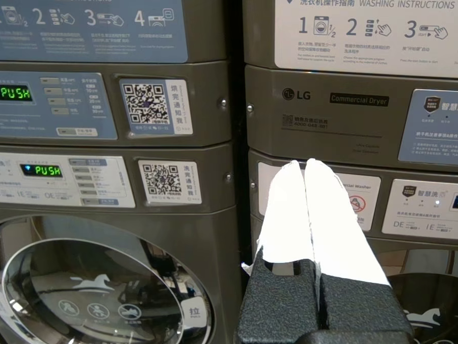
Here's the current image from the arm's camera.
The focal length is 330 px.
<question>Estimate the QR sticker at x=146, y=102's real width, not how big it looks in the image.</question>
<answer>0.064 metres.</answer>
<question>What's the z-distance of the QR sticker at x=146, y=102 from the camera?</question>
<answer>0.498 metres.</answer>
